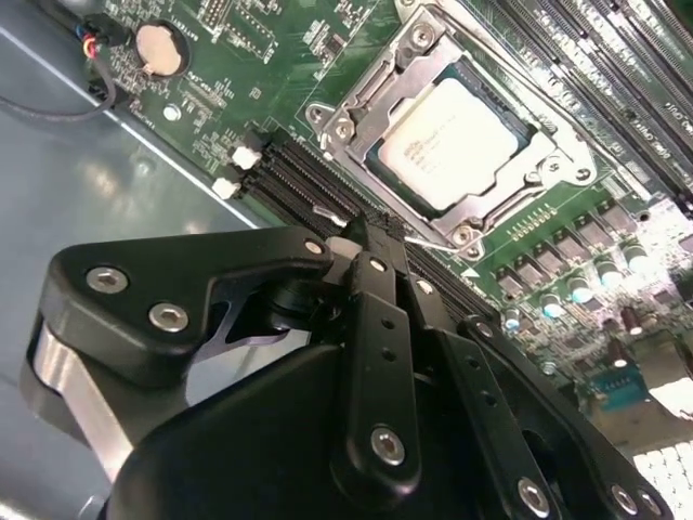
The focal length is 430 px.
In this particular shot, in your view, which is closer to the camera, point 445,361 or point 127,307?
point 127,307

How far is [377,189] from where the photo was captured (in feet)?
0.63

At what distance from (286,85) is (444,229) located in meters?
0.09

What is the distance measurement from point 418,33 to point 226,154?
0.10m

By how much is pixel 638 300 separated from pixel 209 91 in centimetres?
21.3

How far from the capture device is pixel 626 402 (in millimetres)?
216

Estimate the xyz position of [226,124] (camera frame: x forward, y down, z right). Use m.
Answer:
(0.194, -0.060, -0.053)

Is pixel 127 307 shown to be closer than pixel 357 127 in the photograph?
Yes

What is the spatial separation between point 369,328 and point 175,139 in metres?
0.16

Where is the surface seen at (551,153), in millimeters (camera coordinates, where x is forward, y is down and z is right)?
(161, -40, 78)

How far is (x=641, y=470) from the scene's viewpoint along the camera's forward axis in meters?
0.19

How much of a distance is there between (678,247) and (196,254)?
0.19 meters

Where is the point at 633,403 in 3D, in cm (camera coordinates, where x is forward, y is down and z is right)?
(21.3, 7.3, 14.6)

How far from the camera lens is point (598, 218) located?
174 millimetres

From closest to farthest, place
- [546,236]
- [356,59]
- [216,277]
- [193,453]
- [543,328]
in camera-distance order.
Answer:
[193,453] < [216,277] < [356,59] < [546,236] < [543,328]

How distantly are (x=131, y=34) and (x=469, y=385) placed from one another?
0.629 ft

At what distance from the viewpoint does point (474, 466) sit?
0.229 ft

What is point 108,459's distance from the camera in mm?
64

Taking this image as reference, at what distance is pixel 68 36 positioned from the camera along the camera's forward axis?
201 mm

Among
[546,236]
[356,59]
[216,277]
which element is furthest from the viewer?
[546,236]

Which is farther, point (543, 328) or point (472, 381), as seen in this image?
point (543, 328)

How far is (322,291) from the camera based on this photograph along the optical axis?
110mm

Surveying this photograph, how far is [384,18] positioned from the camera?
0.503 ft
